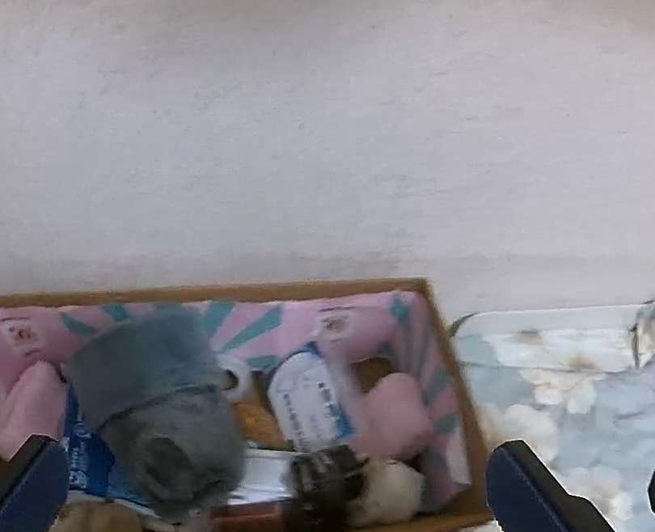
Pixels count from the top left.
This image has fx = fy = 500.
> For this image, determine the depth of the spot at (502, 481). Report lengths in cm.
9.5
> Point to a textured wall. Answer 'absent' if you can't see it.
(279, 90)
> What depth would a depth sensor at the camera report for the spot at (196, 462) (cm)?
25.3
